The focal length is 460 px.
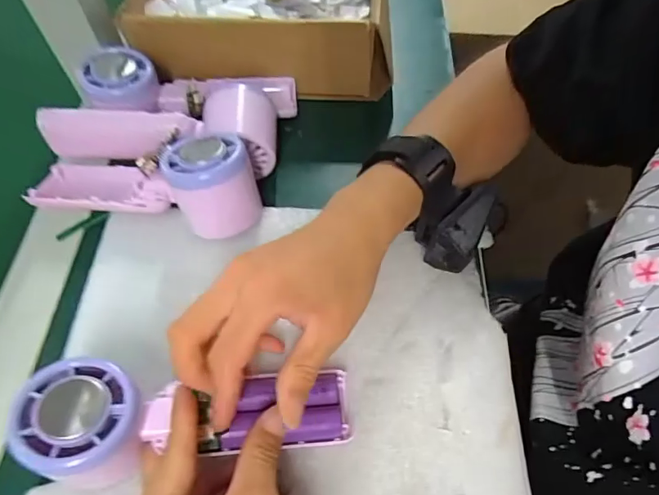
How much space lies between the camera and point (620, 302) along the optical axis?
0.25 metres

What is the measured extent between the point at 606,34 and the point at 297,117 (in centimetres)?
23.9

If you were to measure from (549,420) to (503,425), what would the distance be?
0.08m

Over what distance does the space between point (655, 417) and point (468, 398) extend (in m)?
0.10

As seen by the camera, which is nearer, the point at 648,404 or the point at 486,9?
the point at 648,404

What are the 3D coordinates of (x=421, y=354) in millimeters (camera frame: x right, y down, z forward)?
(59, 69, 291)

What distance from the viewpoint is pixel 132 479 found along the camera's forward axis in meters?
0.26

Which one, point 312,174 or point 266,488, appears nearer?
point 266,488

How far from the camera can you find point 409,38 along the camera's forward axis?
0.47 meters

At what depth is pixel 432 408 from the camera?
27.2 cm

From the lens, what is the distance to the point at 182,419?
23.1 centimetres

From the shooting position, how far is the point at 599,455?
26.8 cm

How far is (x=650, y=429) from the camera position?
0.23 meters

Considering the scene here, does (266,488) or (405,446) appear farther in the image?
(405,446)

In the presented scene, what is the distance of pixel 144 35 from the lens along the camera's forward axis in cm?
38.9

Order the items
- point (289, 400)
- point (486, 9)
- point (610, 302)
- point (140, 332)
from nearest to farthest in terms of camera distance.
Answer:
point (289, 400) < point (610, 302) < point (140, 332) < point (486, 9)

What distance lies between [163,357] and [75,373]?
68 mm

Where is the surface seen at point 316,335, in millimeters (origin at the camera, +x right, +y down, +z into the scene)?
(-7, 47, 243)

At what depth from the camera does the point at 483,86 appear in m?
0.36

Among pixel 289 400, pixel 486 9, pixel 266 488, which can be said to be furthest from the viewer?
pixel 486 9

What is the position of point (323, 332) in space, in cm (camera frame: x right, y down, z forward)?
(-0.3, 4.6, 24.4)

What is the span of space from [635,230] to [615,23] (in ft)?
0.41

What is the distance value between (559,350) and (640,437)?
130 mm
